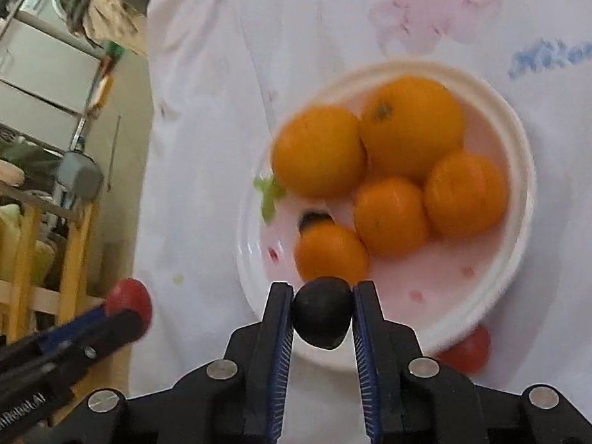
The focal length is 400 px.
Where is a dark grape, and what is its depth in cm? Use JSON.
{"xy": [323, 311], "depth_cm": 11.1}
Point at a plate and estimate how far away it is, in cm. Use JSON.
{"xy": [521, 230], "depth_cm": 16.9}
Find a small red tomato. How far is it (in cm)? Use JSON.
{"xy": [468, 350], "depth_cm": 17.2}
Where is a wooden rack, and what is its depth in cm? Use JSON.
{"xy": [12, 255], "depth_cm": 134.8}
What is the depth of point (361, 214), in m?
0.214
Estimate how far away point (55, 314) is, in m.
1.293
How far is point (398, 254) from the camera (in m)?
0.213
